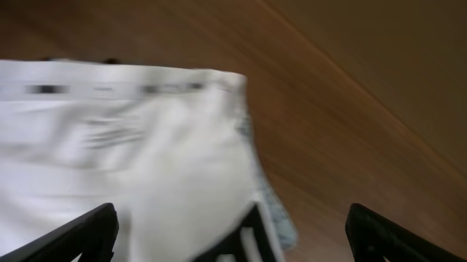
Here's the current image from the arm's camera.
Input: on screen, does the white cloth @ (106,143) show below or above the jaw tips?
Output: above
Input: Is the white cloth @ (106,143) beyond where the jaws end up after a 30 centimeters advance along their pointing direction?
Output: nope
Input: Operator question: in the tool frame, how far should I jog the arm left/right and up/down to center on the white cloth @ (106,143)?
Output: left by 14 centimeters, down by 5 centimeters
